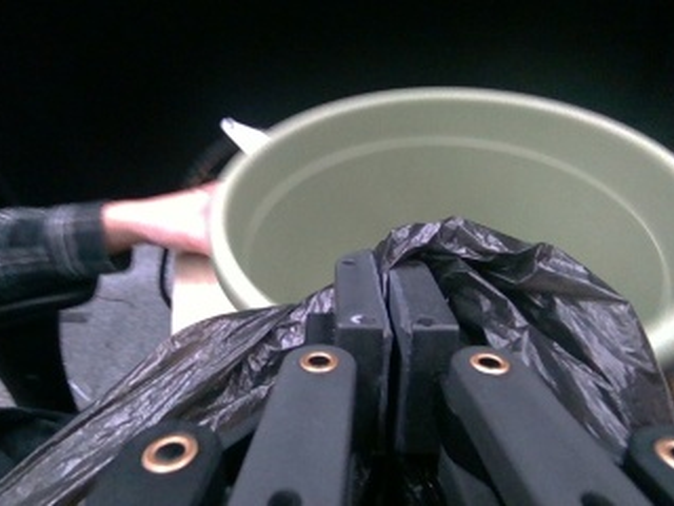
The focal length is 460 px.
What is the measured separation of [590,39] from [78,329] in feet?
5.519

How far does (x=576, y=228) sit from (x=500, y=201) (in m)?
0.050

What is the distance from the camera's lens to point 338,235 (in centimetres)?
30.4

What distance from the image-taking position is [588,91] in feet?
4.597

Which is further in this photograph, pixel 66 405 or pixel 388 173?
pixel 66 405

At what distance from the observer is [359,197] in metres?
0.303

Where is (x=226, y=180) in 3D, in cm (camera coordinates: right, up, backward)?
(-5.4, 3.6, -22.5)

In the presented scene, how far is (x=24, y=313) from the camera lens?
46.1 cm

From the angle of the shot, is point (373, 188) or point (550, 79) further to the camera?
point (550, 79)

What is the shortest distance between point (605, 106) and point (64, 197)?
165.3 centimetres

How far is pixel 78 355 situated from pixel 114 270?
969 millimetres

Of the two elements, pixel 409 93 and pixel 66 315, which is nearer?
pixel 409 93

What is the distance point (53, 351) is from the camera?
54.1 cm

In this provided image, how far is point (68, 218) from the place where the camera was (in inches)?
16.81

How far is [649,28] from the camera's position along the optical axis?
4.336ft

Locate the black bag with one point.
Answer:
(519, 285)

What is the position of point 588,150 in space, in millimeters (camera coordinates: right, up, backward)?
(139, 57, -254)

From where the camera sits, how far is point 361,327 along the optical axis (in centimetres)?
7.9
